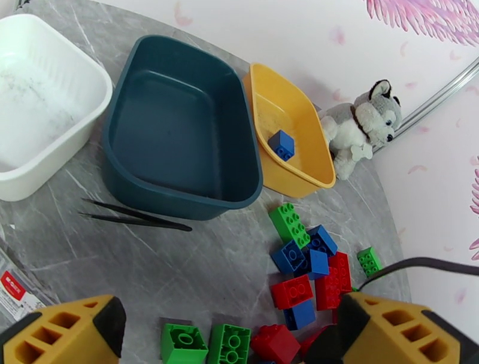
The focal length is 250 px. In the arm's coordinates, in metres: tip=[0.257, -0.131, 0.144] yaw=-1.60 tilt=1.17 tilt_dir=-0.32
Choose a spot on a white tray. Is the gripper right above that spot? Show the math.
White tray: at (55, 91)
Going straight down, the gripper lands at: (144, 319)
Error right in the image ≈ -0.166 m
Error up in the image ≈ 0.207 m
Image right, in the arm's axes = (cos(yaw), sin(yaw)) = (cos(-1.60), sin(-1.60)) = (-0.029, -1.000)
Image up, in the arm's axes = (-sin(yaw), cos(yaw)) = (1.000, -0.029)
Move = error right × image right + error up × image up = -0.166 × (-0.029, -1.000) + 0.207 × (1.000, -0.029) = (0.212, 0.160) m
Goal = tip + move = (0.257, -0.131) + (0.212, 0.160) = (0.469, 0.029) m
Distance to move = √(0.212² + 0.160²) = 0.266 m
Lined up (within 0.02 m)? 0.266 ≥ 0.02, so no
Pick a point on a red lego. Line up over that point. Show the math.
Red lego: at (291, 292)
Going straight down, the gripper lands at: (144, 319)
Error right in the image ≈ 0.164 m
Error up in the image ≈ 0.042 m
Image right, in the arm's axes = (cos(yaw), sin(yaw)) = (cos(-1.60), sin(-1.60)) = (-0.029, -1.000)
Image up, in the arm's axes = (-sin(yaw), cos(yaw)) = (1.000, -0.029)
Move = error right × image right + error up × image up = 0.164 × (-0.029, -1.000) + 0.042 × (1.000, -0.029) = (0.037, -0.165) m
Goal = tip + move = (0.257, -0.131) + (0.037, -0.165) = (0.294, -0.296) m
Distance to move = √(0.037² + (-0.165)²) = 0.169 m
Lined up before the move (within 0.02 m)? 0.169 ≥ 0.02, so no
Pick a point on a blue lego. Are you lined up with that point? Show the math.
Blue lego: at (281, 143)
Going straight down, the gripper lands at: (144, 319)
Error right in the image ≈ 0.154 m
Error up in the image ≈ 0.256 m
Image right, in the arm's axes = (cos(yaw), sin(yaw)) = (cos(-1.60), sin(-1.60)) = (-0.029, -1.000)
Image up, in the arm's axes = (-sin(yaw), cos(yaw)) = (1.000, -0.029)
Move = error right × image right + error up × image up = 0.154 × (-0.029, -1.000) + 0.256 × (1.000, -0.029) = (0.252, -0.161) m
Goal = tip + move = (0.257, -0.131) + (0.252, -0.161) = (0.509, -0.292) m
Distance to move = √(0.252² + (-0.161)²) = 0.299 m
Lined up (within 0.02 m)? 0.299 ≥ 0.02, so no
